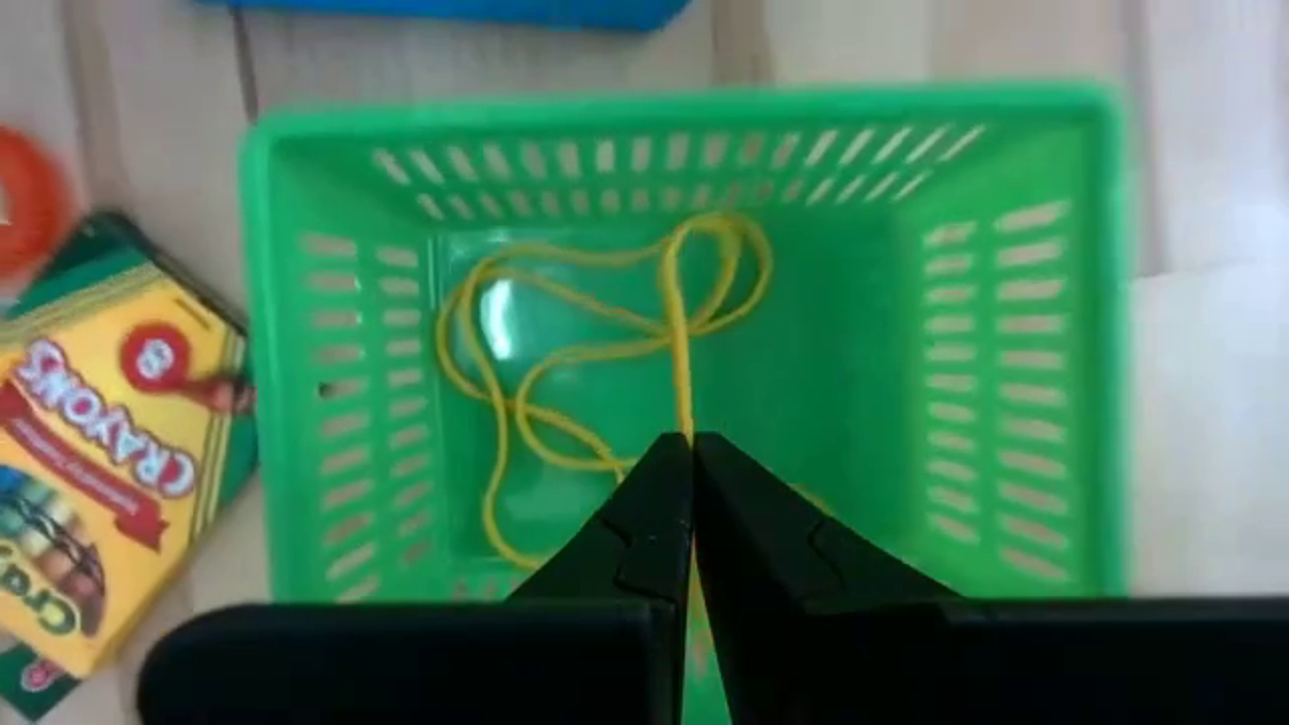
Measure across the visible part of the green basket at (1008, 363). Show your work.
True size: about 15.2 cm
Edge pixels: (255, 345), (1125, 339)
Size in pixels = sqrt((1125 - 255)^2 + (345 - 339)^2) = 870 px
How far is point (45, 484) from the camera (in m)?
0.16
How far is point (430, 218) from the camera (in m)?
0.16
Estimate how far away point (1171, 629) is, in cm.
3.6
